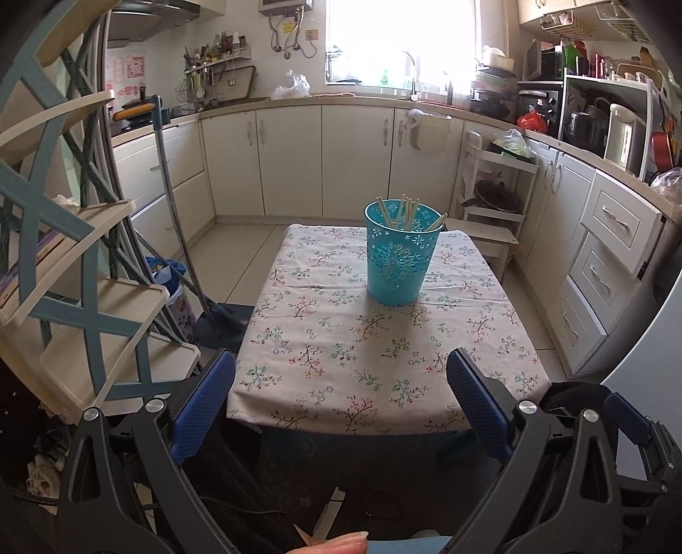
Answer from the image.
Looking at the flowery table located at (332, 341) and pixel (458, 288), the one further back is pixel (458, 288).
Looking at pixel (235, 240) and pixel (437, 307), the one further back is pixel (235, 240).
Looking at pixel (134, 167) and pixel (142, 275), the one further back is pixel (134, 167).
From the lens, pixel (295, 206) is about 153 cm away.
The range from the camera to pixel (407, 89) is 144 cm.
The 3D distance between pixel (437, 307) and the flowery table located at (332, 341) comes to 21 cm.
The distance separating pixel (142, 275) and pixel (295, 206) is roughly 124 cm.
